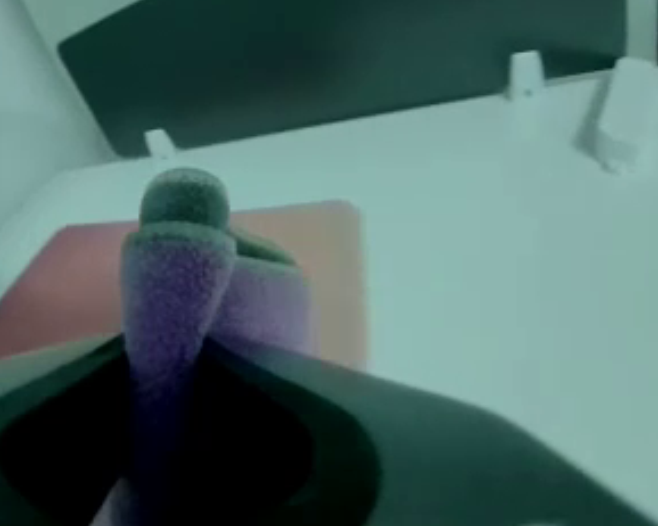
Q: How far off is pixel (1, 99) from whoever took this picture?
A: About 44.0 cm.
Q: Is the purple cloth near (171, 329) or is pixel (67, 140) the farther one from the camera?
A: Pixel (67, 140).
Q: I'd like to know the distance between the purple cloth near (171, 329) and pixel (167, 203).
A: About 3.7 cm.
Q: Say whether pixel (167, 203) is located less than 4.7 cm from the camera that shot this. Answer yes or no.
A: No.
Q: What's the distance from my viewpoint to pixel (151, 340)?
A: About 8.4 cm.
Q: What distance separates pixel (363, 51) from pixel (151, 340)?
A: About 42.9 cm.
